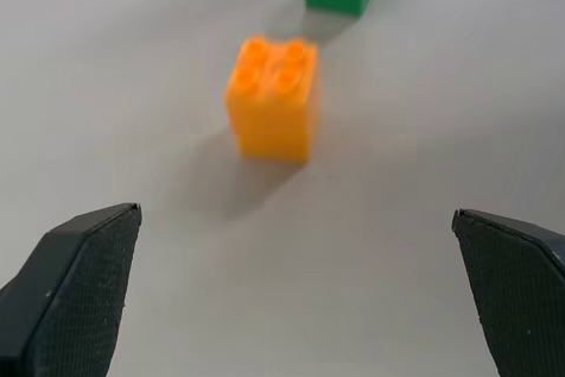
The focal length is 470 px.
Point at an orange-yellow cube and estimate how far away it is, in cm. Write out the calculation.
Position in the image: (273, 87)
Edge pixels: (269, 157), (275, 43)
Size in pixels = √((275 − 269)² + (157 − 43)²) = 114 px
Physical size ≈ 4.9 cm
Depth = focal length × physical size / size in pixels = 470 × 4.9 / 114 = 20.2 cm
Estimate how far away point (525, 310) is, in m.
0.08
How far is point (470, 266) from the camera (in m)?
0.10
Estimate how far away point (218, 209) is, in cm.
20.0
